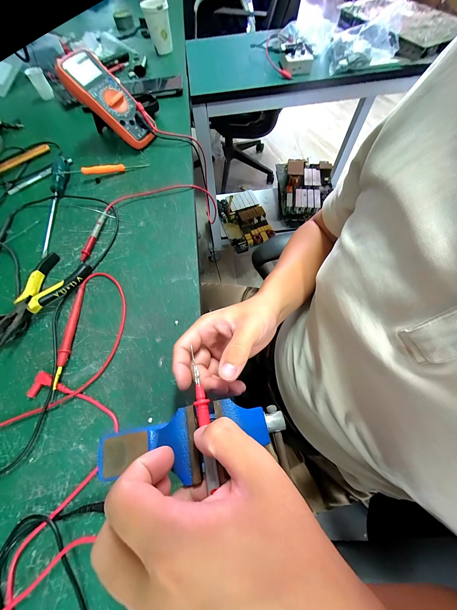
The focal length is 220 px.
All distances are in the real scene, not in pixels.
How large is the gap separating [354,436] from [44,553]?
1.114 feet

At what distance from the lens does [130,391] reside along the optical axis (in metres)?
0.28

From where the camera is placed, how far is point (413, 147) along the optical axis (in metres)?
0.19

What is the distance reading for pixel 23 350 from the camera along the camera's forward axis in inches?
12.07

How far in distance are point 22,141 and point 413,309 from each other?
0.82 metres

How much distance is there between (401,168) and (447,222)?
65 mm

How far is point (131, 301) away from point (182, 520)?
278 mm

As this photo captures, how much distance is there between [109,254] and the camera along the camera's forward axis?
14.37 inches

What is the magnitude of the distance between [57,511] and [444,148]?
0.48 m

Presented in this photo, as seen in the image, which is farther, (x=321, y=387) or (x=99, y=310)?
(x=99, y=310)

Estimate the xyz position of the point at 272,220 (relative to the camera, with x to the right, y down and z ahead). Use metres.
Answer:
(0.221, -0.420, 1.103)

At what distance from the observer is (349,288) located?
0.762 feet

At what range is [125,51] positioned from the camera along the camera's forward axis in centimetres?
66.2

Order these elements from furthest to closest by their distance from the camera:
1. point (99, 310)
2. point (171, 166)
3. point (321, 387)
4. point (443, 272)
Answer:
point (171, 166), point (99, 310), point (321, 387), point (443, 272)

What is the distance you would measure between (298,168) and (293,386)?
103.9 cm

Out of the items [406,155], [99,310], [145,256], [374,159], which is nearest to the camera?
[406,155]

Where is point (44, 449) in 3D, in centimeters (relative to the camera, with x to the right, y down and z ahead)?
(-21.3, 16.7, 25.6)

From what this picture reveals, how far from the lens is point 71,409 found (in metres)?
0.27

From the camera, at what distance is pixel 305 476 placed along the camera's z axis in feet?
1.21

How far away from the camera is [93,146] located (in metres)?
0.49

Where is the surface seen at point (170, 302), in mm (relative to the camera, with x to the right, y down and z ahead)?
(-85, -4, 324)

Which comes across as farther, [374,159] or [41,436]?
[41,436]

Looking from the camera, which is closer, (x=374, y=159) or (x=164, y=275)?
(x=374, y=159)
